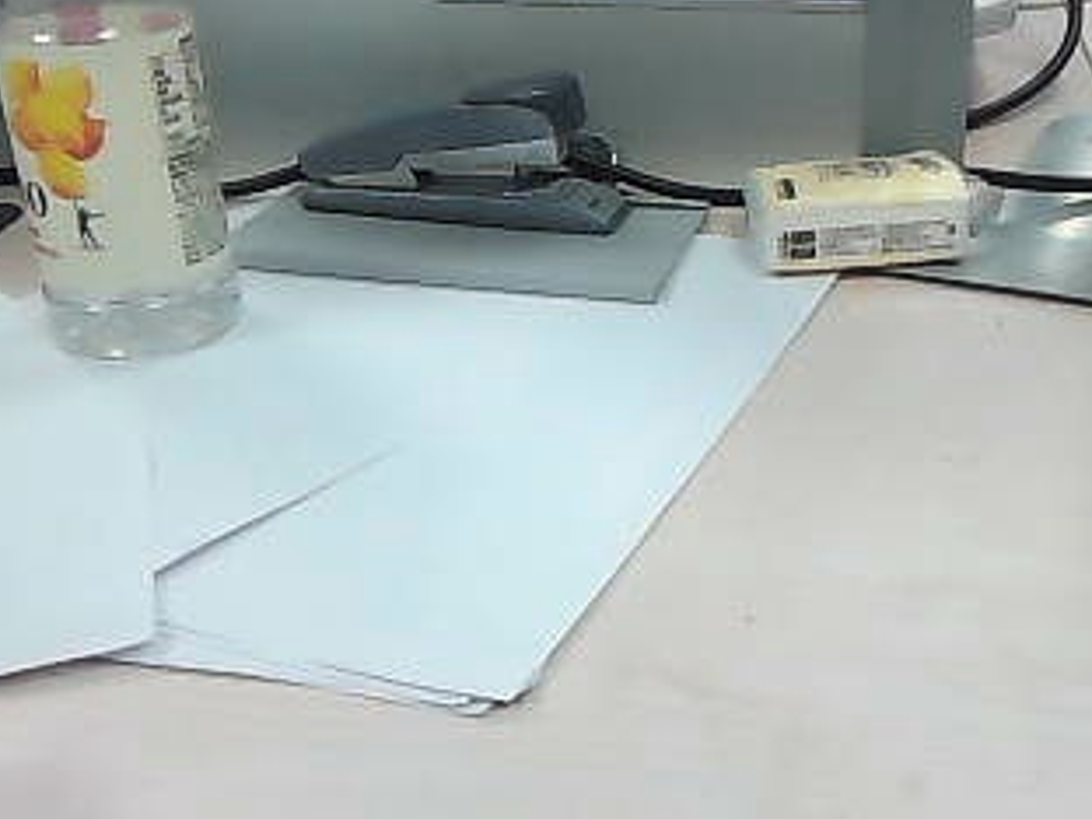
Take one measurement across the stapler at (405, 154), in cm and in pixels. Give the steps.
Real size: about 11.3 cm
Edges: (302, 154), (568, 154)
Size in pixels = 568 - 302 = 266 px
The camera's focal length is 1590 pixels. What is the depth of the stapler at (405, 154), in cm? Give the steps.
Distance = focal length * real size / size in pixels = 1590 * 11.3 / 266 = 67.5 cm
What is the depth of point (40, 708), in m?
0.377
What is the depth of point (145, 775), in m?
0.354
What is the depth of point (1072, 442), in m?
0.481
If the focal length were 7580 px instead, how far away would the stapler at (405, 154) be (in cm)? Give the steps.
Distance = focal length * real size / size in pixels = 7580 * 11.3 / 266 = 322.0 cm
